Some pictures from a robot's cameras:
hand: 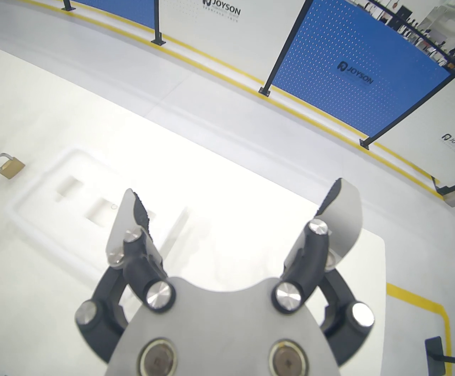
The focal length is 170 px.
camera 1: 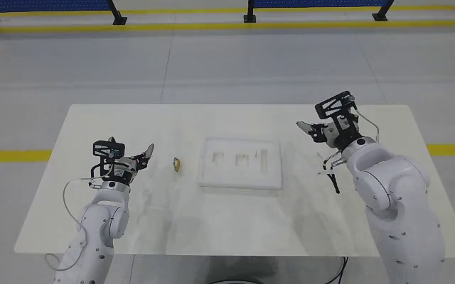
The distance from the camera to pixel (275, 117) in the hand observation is 1.85 m.
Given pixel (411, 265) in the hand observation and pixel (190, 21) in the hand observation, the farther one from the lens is pixel (190, 21) in the hand observation.
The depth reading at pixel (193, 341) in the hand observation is 0.05 m.
